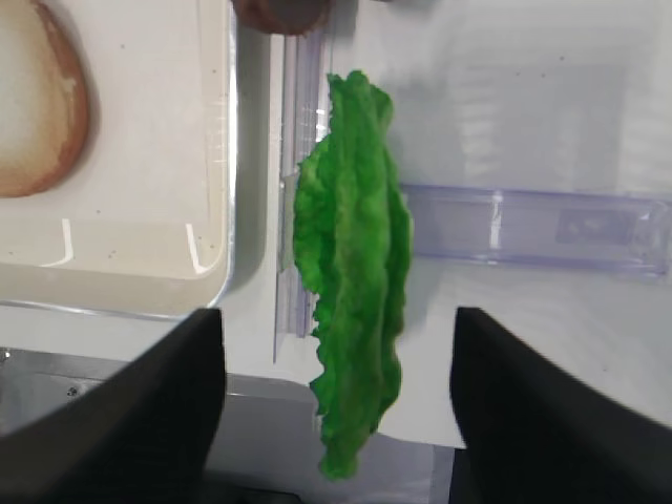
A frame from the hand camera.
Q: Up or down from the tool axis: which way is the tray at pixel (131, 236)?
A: down
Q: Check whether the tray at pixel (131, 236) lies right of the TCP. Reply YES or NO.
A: NO
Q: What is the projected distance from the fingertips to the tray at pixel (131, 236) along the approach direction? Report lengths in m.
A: 0.13 meters
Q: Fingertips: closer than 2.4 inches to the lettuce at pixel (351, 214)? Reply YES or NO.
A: YES
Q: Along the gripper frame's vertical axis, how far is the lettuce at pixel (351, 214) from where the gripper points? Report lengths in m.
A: 0.02 meters up
